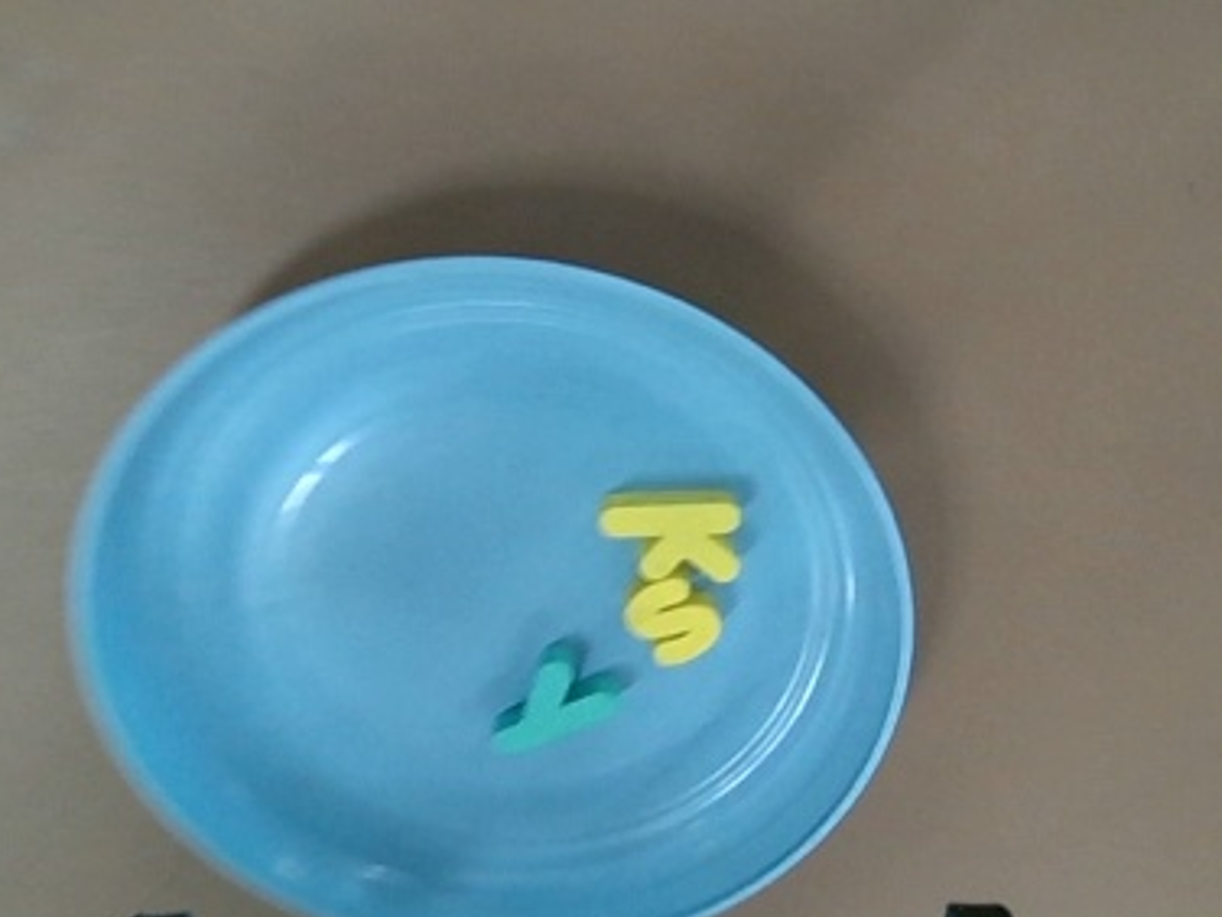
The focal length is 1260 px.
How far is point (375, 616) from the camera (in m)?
0.318
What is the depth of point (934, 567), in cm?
32.1
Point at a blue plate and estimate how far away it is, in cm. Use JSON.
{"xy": [339, 541], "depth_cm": 30.8}
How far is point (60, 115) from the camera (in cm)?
26.6
